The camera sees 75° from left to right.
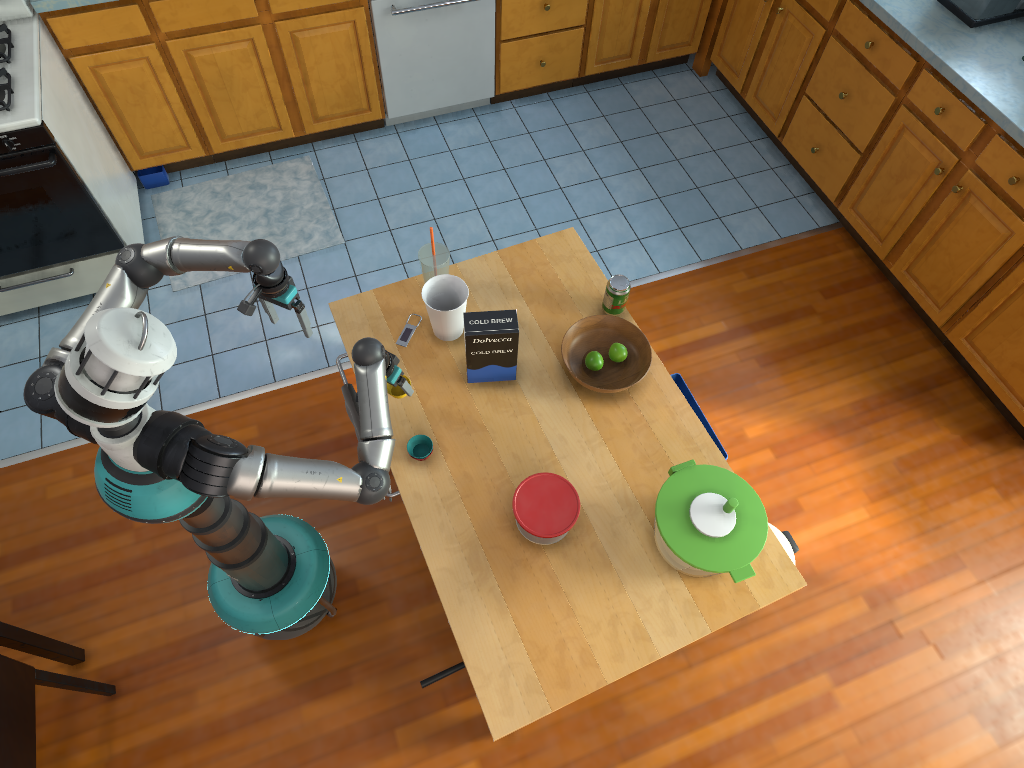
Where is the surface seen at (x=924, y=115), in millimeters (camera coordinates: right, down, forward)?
(1661, -1081, 2676)

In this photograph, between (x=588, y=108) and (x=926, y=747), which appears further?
(x=588, y=108)

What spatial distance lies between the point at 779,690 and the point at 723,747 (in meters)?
0.275

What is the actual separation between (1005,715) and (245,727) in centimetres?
250.2

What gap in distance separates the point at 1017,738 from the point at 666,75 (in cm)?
355.7

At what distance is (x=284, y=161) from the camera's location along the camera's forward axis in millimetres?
3458

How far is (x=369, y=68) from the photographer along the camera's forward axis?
10.579 ft

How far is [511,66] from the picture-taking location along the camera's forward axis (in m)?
3.498

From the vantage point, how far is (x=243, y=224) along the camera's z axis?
3.223 metres

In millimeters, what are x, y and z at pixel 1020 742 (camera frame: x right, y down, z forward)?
(1666, 1174, 2177)

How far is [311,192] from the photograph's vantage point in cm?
334.9

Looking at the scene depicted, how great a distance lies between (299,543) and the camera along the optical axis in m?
2.040

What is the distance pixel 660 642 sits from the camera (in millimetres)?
1445

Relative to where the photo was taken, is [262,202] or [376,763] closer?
[376,763]

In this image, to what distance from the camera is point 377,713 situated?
85.11 inches

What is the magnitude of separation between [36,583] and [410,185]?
233.0cm

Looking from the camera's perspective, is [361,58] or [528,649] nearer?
[528,649]

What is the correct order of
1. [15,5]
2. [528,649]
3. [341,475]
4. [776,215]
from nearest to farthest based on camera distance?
[341,475] < [528,649] < [15,5] < [776,215]

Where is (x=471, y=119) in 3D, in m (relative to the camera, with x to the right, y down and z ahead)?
(-0.225, -1.468, 3.688)

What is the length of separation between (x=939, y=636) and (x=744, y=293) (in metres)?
1.580

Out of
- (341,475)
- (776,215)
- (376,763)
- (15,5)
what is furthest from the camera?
(776,215)

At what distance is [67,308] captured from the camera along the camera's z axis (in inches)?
115.96

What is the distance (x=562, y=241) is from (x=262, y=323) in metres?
1.556
